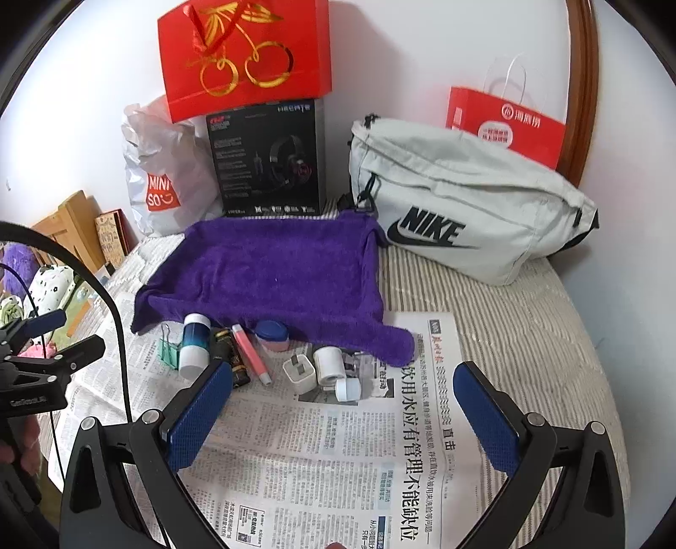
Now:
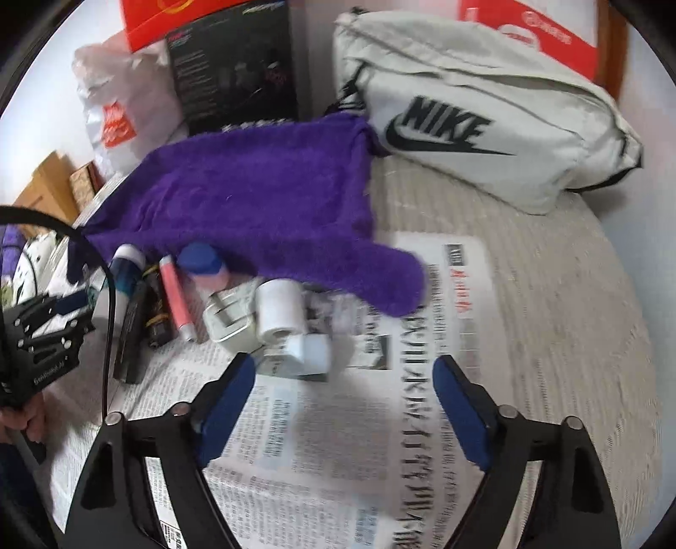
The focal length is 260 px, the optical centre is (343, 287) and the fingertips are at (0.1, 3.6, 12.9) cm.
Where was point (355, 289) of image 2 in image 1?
[372, 351]
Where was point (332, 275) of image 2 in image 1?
[357, 343]
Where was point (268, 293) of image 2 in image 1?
[323, 355]
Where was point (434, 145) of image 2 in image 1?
[424, 242]
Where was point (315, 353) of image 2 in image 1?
[352, 389]
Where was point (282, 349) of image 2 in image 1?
[333, 387]
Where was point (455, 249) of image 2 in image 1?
[435, 323]
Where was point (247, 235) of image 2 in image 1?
[302, 317]
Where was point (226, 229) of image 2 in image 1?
[282, 309]
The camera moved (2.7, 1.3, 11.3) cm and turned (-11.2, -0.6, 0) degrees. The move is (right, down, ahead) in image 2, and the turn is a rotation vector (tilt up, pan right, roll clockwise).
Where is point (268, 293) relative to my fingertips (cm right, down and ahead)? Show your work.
Match in image 1: (323, 355)
Lens distortion: small
Corrected for the turn = (323, 355) rotated by (11.2, 0.6, 0) degrees = (326, 303)
Disparity in x = 326 - 268 = 58 px
Pixels from centre = 326 - 343 = -17 px
Depth = (focal length * move right - pixels from centre * move ahead) / disparity = (260 * 2.7 - (-17) * 11.3) / 58 = (702 - (-192.1)) / 58 = 894.1 / 58 = 15.4 cm
Right of the camera: about -4.6 cm
Down from the camera: about 0.4 cm
From the fingertips = (right, down, depth) - fingertips = (-4.6, 0.4, 15.4) - (0.1, 3.6, 12.9) = (-4.7, -3.2, 2.5) cm
Would the fingertips close on that exact spot? no
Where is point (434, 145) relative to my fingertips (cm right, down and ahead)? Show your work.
Match in image 1: (424, 242)
Lens distortion: too large to triangulate
Depth: about 23.5 cm
Right of the camera: about 9.6 cm
Down from the camera: about -15.1 cm
From the fingertips = (right, down, depth) - fingertips = (9.6, -15.1, 23.5) - (0.1, 3.6, 12.9) = (9.5, -18.7, 10.6) cm
Would the fingertips close on that exact spot? no
